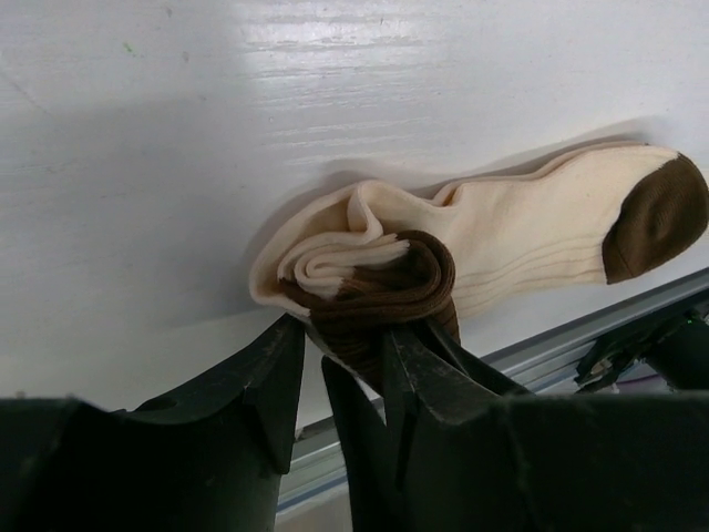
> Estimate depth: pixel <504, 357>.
29.5 cm.
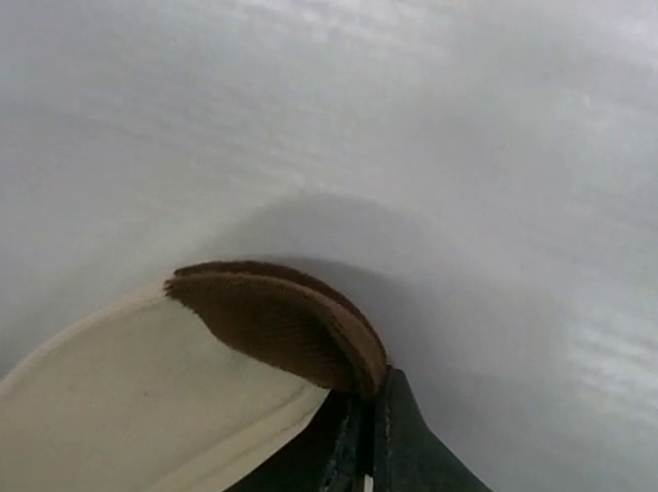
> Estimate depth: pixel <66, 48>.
15.1 cm.
